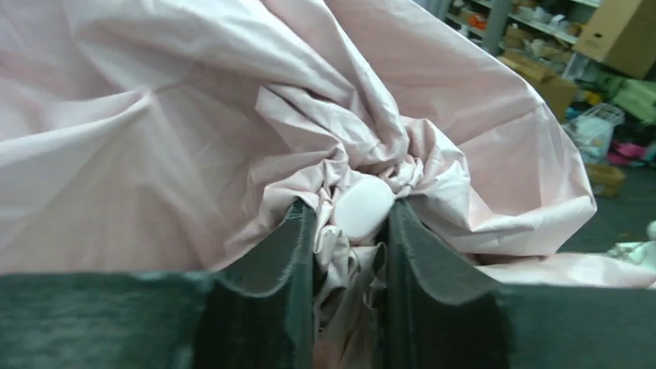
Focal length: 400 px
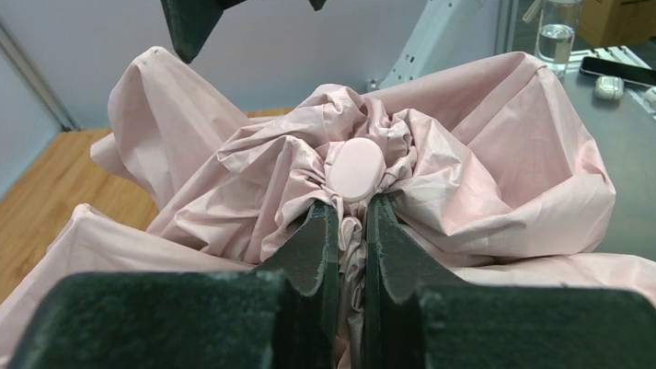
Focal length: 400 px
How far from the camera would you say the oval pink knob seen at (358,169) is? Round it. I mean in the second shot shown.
13cm
